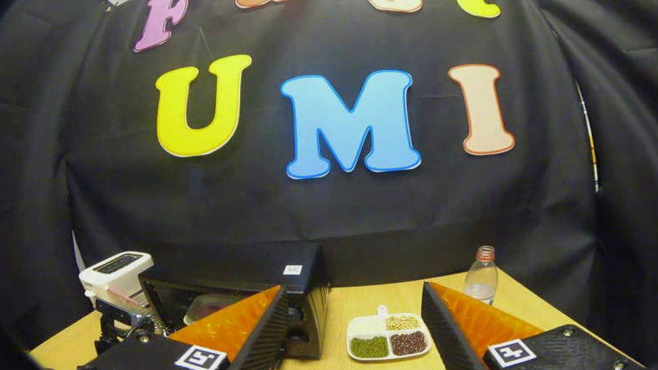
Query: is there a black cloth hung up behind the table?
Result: yes, a black cloth hangs behind the table.
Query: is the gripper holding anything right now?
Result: no, the gripper's fingers are open and not holding anything.
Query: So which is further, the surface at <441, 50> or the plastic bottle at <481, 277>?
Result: the surface at <441, 50>
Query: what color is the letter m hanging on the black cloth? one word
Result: blue
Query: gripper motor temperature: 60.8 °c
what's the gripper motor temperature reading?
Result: the gripper motor temperature reads 60.8 °c.
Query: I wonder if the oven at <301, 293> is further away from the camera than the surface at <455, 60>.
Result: no
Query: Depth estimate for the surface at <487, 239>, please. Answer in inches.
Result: ~25.2 inches
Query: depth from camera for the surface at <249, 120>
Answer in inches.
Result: ~25.8 inches
